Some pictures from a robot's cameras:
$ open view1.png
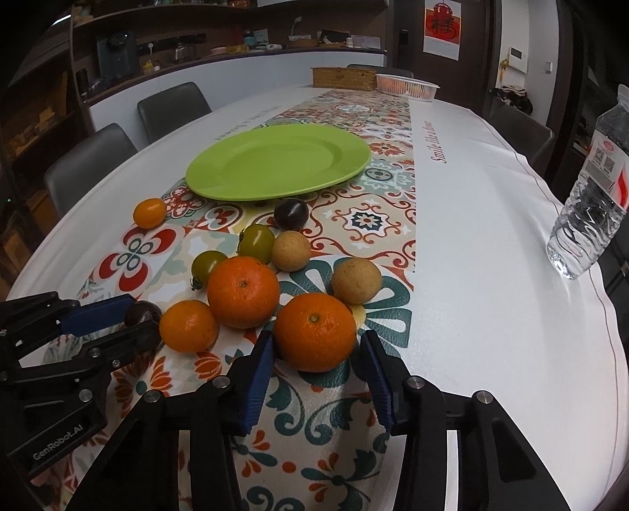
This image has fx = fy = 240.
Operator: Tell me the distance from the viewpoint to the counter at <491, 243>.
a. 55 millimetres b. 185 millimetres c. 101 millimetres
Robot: b
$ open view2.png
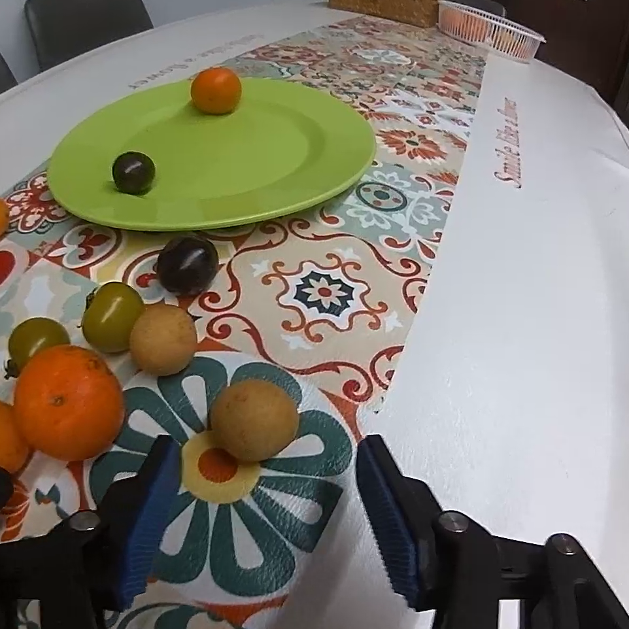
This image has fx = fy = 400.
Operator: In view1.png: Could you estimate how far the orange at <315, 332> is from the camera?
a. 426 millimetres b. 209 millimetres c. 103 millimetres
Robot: c
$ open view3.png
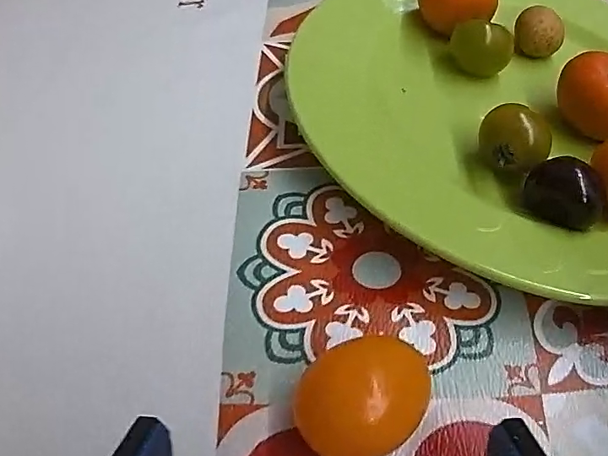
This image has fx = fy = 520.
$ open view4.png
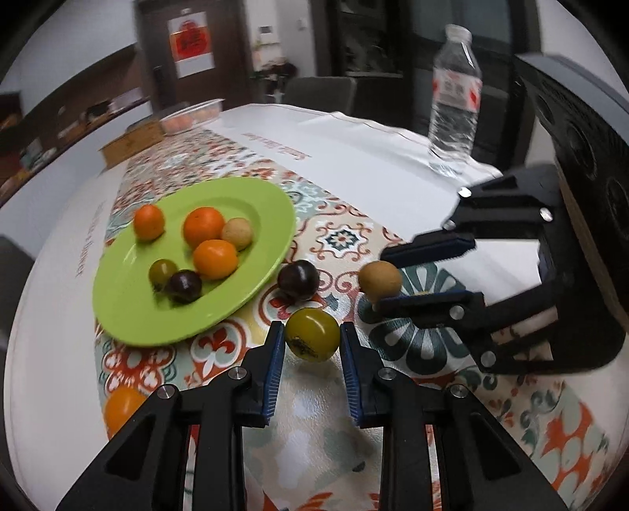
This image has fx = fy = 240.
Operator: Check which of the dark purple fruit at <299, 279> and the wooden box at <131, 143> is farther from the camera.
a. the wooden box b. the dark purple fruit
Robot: a
